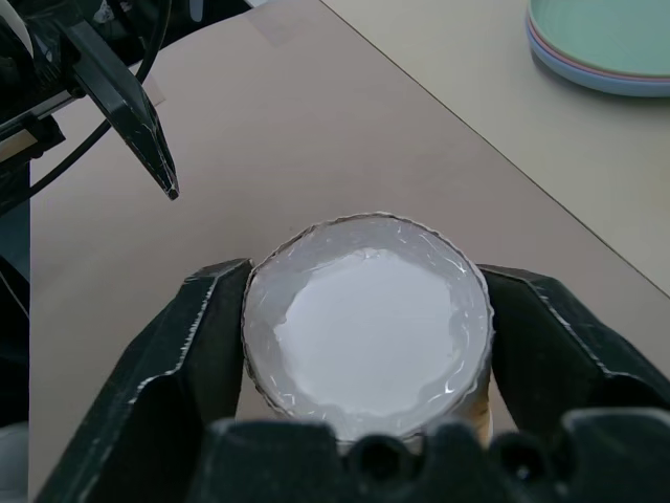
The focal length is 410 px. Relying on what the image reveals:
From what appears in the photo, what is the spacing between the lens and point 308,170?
0.35 meters

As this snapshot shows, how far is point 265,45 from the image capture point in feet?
1.59

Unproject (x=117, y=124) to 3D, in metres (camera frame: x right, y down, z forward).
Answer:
(-0.066, -0.039, 0.129)

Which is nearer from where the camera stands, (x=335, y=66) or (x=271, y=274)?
(x=271, y=274)

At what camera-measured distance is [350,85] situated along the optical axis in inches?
15.92

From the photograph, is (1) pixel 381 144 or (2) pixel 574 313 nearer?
(2) pixel 574 313

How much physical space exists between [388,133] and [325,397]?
30.6 centimetres

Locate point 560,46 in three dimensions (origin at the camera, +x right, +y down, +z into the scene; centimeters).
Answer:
(17.3, -15.1, 30.7)

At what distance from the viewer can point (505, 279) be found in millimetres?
86

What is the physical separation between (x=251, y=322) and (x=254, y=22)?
1.769 ft

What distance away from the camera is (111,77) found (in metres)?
0.13

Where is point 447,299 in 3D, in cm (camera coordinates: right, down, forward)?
(2.5, 1.0, 8.7)

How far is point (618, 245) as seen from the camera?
0.25 meters

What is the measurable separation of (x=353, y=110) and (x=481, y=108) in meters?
0.11

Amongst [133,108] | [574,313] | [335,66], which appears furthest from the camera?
[335,66]

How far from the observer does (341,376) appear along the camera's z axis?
83 mm

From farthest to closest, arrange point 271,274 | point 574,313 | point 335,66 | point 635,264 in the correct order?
point 335,66
point 635,264
point 271,274
point 574,313

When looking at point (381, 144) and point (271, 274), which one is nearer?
point (271, 274)

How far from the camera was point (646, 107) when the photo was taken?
30.2 cm

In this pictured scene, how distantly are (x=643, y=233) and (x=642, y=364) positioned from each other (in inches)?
9.61

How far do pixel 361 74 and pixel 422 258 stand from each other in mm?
363

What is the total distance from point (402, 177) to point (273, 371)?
260 mm

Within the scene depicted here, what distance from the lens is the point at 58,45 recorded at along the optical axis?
0.433 feet
